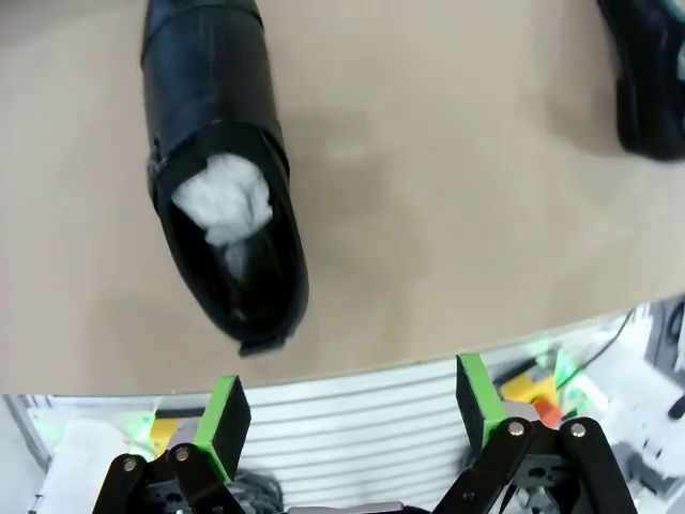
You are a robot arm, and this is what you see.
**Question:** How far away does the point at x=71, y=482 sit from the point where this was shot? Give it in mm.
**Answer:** It's 342 mm away.

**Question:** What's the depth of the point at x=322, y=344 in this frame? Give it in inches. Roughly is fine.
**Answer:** That's 12 in.

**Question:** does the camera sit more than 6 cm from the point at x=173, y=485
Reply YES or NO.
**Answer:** YES

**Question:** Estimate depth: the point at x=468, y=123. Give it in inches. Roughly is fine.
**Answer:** It's 11 in away.

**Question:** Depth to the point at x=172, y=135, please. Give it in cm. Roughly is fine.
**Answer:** It's 18 cm away.

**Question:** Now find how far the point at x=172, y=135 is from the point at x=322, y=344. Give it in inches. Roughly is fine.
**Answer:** About 8 in apart.

